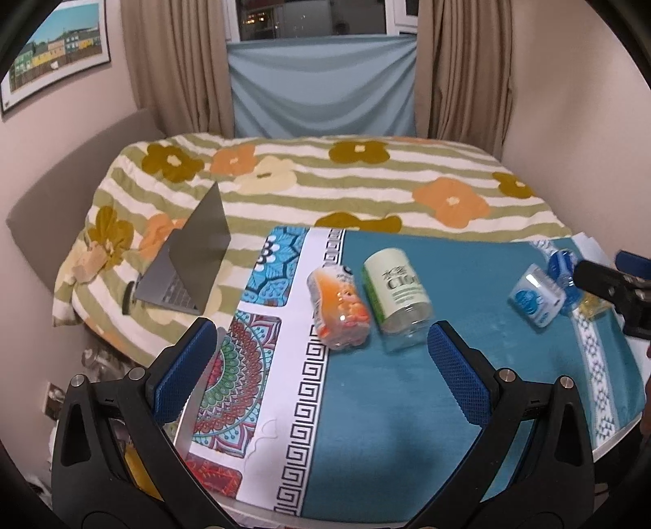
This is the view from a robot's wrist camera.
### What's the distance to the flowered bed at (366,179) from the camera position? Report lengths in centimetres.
Approximately 88.8 cm.

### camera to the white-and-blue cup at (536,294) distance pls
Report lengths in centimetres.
Approximately 23.8 cm.

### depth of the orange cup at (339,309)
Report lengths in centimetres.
Approximately 24.9 cm.

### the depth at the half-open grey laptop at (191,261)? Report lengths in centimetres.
Approximately 50.5 cm.

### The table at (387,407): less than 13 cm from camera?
No.

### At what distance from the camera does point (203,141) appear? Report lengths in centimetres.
Approximately 118.8 cm.

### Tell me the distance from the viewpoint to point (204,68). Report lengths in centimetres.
Approximately 100.6 cm.

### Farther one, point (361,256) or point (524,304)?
Point (361,256).

